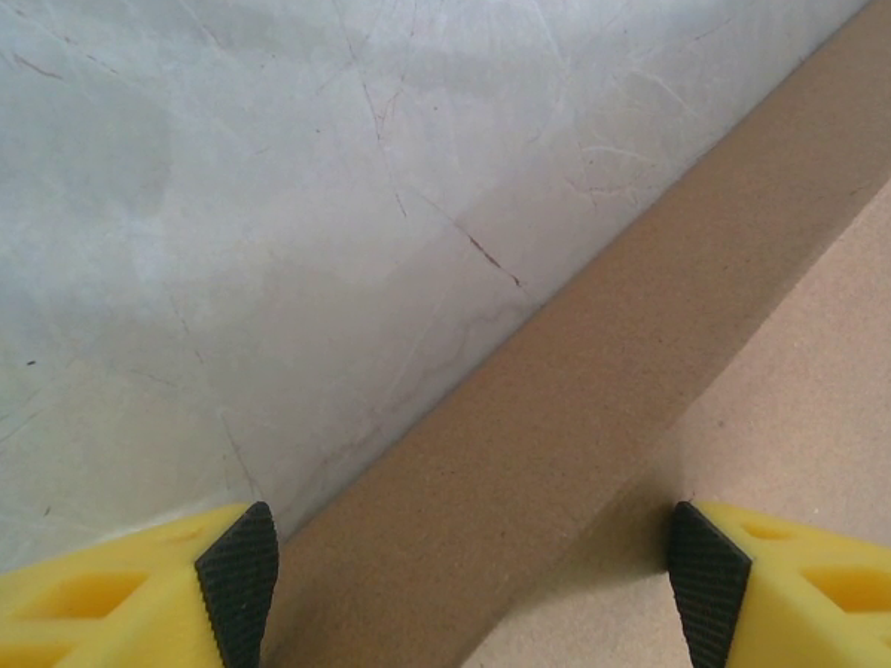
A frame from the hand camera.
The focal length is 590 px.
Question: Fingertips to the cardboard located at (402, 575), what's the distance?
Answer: 1.3 centimetres

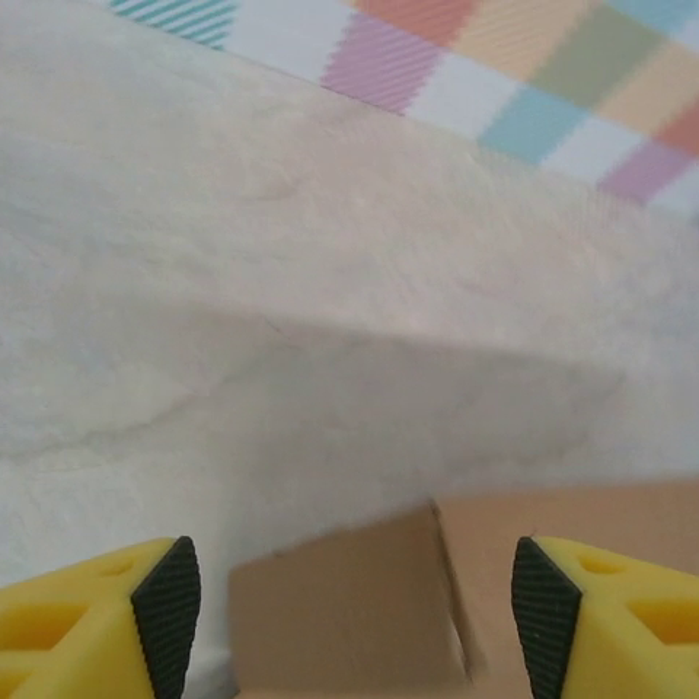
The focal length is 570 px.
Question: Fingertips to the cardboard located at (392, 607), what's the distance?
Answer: 10.0 centimetres

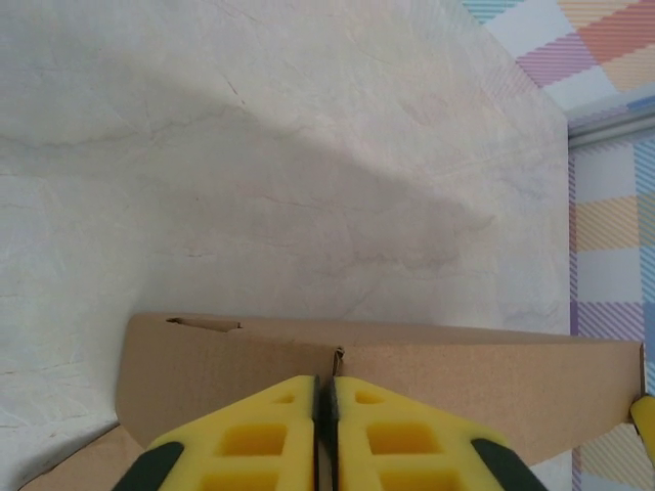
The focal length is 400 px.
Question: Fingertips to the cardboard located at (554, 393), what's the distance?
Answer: 13.1 centimetres

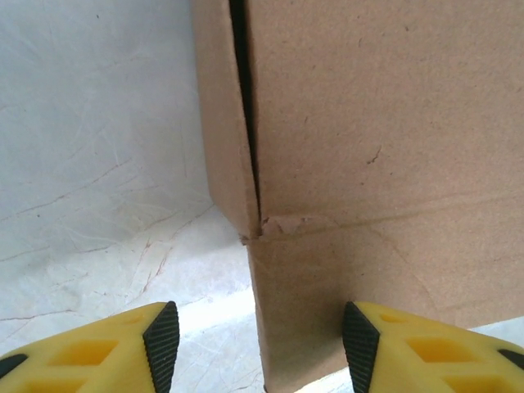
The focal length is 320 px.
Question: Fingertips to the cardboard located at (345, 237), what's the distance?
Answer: 3.4 centimetres

